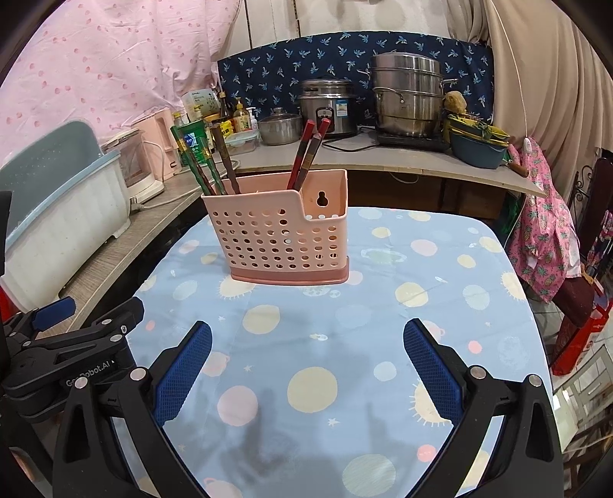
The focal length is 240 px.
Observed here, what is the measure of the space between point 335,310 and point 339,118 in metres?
0.811

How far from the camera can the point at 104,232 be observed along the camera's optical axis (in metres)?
0.364

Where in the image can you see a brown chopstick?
[226,157]

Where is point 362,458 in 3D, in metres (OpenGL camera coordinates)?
(0.050, -0.186, -0.157)

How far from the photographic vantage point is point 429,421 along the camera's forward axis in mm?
171

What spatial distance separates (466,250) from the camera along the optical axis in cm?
35.2

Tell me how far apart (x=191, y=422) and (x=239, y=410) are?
6.2 cm

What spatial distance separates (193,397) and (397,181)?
773mm

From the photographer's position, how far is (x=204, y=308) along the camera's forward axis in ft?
1.063

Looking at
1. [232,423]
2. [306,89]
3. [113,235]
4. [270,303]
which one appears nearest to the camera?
[232,423]

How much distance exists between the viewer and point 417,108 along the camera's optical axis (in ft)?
2.081

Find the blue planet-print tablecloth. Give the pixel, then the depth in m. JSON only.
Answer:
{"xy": [364, 313], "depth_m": 0.289}

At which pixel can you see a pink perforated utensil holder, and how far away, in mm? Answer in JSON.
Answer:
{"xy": [279, 238], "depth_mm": 297}

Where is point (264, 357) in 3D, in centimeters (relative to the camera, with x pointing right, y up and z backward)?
(-5.0, -11.6, -25.7)

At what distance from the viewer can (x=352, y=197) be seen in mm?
792

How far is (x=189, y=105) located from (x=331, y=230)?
1.118 metres

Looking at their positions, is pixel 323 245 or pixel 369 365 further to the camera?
pixel 323 245

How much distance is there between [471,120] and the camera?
647mm

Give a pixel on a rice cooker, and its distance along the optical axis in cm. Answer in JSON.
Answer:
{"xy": [329, 105], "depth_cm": 78.2}

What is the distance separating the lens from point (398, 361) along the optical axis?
0.758 ft

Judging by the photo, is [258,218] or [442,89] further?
[442,89]
